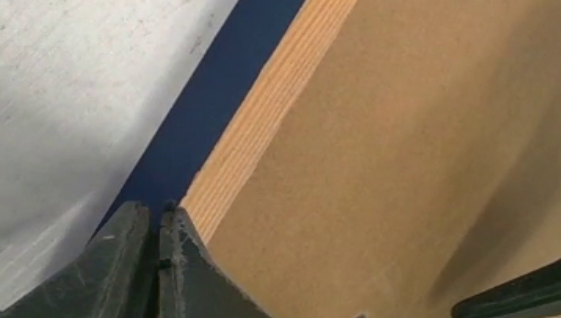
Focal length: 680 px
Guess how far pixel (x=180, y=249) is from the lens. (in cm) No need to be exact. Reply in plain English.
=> Pixel (x=180, y=249) is at a depth of 11 cm.
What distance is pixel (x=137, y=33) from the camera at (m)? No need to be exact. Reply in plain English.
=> The range from the camera to pixel (x=137, y=33) is 0.15 m.
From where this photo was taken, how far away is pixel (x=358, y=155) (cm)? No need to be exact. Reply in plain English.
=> The distance between the lens and pixel (x=358, y=155) is 20 cm.
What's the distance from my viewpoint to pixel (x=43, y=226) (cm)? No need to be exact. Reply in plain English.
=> The distance from the camera to pixel (x=43, y=226) is 15 cm.
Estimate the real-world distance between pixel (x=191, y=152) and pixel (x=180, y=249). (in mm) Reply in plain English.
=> The vector from pixel (x=191, y=152) to pixel (x=180, y=249) has a length of 49 mm.
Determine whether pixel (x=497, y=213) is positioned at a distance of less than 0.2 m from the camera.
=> No
